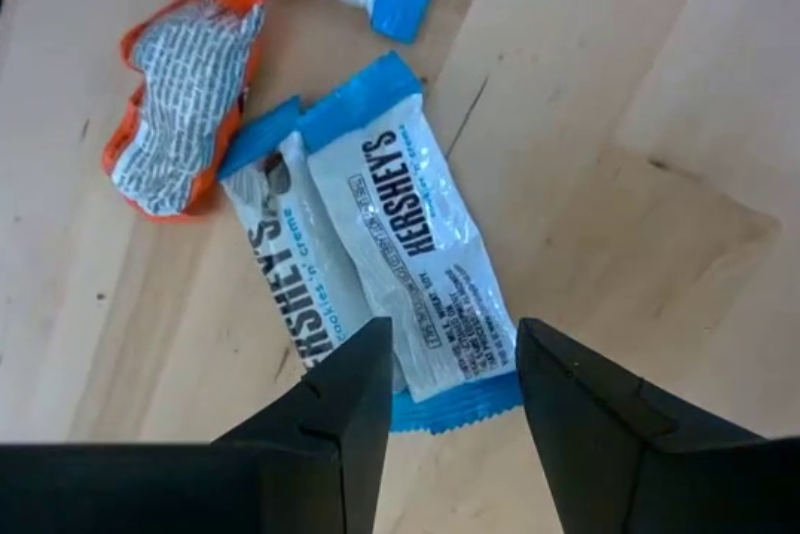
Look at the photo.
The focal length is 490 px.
up or down in the cam view to aim at the orange wrapper seen at (179, 101)
Reply in plain English.
Answer: Move the hand up.
How far should I advance the hand so its fingertips are level with the blue-and-white candy bar seen at (409, 281)? Reply in plain English.
Answer: About 1.0 centimetres, forward only.
how far left right up down to get on the blue-and-white candy bar seen at (409, 281)
Reply in plain English.
Answer: Translate 1.3 centimetres to the left and 1.2 centimetres up.
The orange wrapper seen at (179, 101) is on the left or the right of the end effector? Reply in plain English.
Answer: Left, no doubt.
After going 8 centimetres forward, am I still short of the orange wrapper seen at (179, 101)? Answer yes or no.
Answer: No
